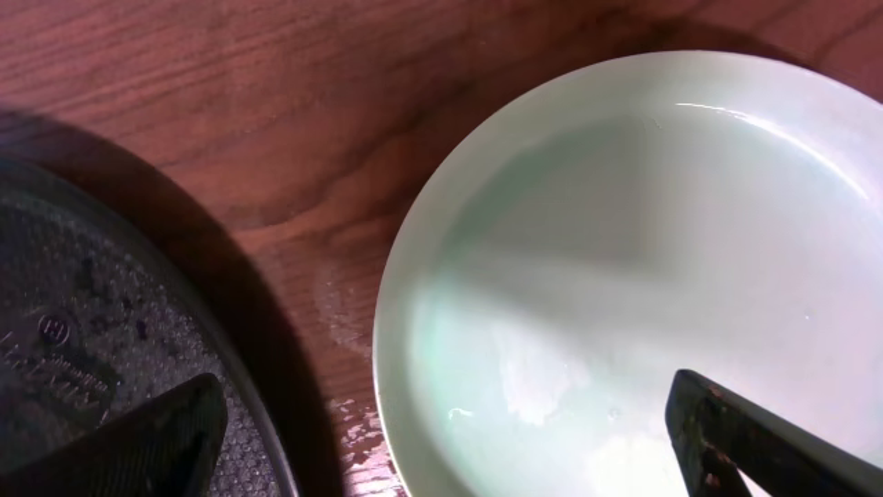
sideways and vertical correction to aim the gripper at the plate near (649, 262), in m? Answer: Right: 0.074m and up: 0.000m
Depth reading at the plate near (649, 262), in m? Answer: About 0.157m
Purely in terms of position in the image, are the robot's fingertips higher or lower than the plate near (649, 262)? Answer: Lower
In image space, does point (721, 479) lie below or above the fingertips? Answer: Below
